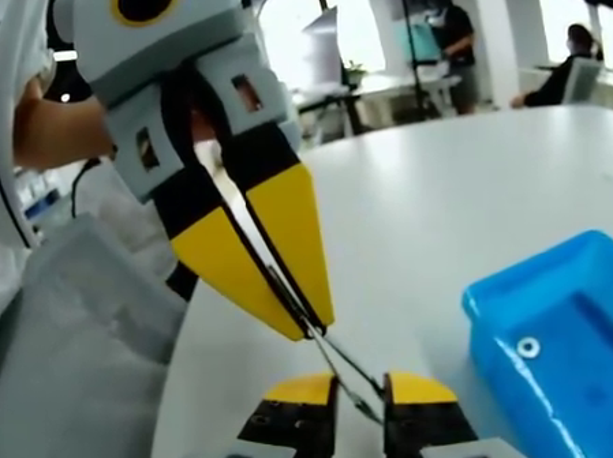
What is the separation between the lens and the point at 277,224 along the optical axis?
86 millimetres

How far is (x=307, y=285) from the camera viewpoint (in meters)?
0.083

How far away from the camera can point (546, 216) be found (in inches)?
8.93

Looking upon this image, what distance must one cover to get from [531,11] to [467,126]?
11.528 feet

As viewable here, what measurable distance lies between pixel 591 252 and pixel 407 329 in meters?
0.146

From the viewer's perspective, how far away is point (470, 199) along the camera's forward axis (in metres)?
0.299

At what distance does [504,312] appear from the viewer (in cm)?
13.8

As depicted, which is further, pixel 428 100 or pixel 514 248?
pixel 428 100

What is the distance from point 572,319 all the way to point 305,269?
190 millimetres

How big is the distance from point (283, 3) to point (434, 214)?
3.792 metres

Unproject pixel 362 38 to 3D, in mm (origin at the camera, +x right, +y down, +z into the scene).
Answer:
(599, -2413, 3030)

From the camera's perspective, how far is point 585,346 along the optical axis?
10.6 centimetres

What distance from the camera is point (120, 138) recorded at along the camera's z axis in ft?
0.332

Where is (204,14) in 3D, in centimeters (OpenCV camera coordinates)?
(-4.7, -8.8, 9.0)

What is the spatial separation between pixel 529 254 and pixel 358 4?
3873mm

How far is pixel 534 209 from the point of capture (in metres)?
0.244

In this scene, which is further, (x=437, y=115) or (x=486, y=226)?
(x=437, y=115)

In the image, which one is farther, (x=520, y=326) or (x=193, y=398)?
(x=193, y=398)

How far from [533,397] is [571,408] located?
56 millimetres

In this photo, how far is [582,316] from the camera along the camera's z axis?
12.3 cm

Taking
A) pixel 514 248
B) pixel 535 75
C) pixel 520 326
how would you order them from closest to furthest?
pixel 520 326
pixel 514 248
pixel 535 75

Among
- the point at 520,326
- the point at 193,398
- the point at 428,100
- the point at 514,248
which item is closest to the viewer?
the point at 520,326

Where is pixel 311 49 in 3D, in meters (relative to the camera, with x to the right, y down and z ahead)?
(-0.006, -0.534, 0.745)
